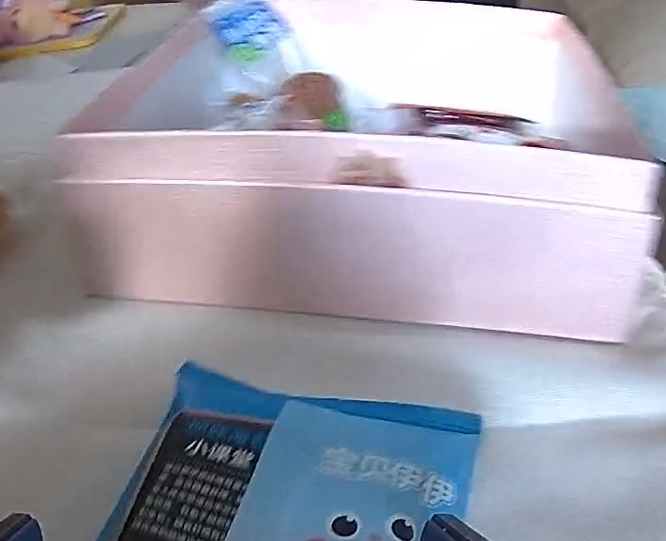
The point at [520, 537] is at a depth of 16.7 cm.
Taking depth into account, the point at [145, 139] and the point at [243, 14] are 17.2 cm apart.
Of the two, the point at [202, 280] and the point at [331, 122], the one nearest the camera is the point at [202, 280].
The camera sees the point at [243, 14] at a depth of 35.8 cm.
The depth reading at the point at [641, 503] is 17.4 cm.
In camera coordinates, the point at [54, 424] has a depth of 19.9 cm.
